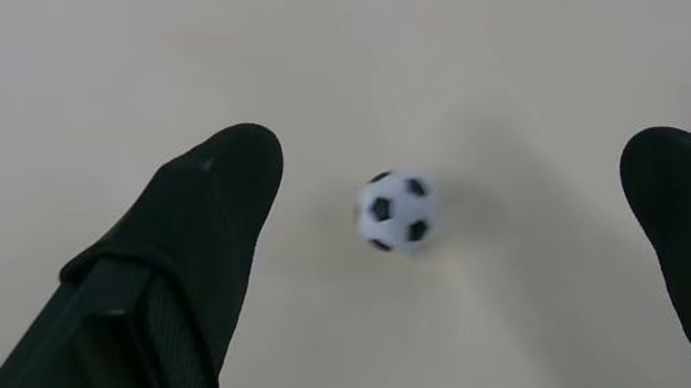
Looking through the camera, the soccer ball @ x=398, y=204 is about 5.7 inches away.
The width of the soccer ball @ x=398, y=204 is 0.9 inches.
